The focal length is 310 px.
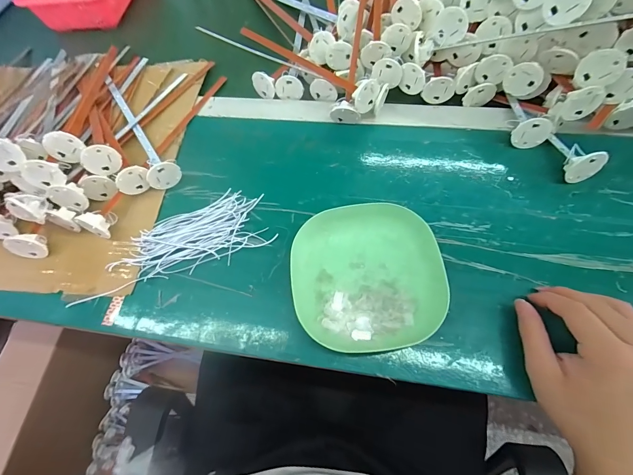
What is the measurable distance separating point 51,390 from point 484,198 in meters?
1.052

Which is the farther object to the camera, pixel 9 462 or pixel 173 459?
pixel 9 462

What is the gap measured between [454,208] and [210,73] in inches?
16.51

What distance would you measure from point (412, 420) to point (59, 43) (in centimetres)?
93.8

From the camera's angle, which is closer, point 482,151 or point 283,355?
point 283,355

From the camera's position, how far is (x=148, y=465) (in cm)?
40.8

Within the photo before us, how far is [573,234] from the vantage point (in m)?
0.318

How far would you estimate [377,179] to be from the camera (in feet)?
1.206

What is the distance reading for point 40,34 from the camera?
1.872 feet

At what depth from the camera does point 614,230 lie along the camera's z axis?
1.033 feet

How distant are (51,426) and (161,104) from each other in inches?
34.03

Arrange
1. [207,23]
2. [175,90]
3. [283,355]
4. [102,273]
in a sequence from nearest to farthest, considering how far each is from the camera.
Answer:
[283,355] < [102,273] < [175,90] < [207,23]

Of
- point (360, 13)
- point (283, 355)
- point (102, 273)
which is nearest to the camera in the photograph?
point (283, 355)

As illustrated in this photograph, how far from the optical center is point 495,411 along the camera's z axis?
2.866 ft

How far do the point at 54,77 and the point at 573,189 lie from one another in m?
0.735

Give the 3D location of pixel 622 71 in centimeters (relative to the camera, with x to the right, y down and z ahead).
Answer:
(31.2, -17.0, 31.3)

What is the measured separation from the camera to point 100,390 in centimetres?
88.3

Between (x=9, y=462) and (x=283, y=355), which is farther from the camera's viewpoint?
(x=9, y=462)

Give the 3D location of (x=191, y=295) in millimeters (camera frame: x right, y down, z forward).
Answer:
(-135, 62, 330)

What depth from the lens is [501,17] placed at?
0.352 m

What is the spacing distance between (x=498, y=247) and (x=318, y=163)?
22.3cm

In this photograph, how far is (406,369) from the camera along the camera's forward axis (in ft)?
0.919

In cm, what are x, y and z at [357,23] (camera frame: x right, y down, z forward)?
(5.4, -28.7, 41.2)
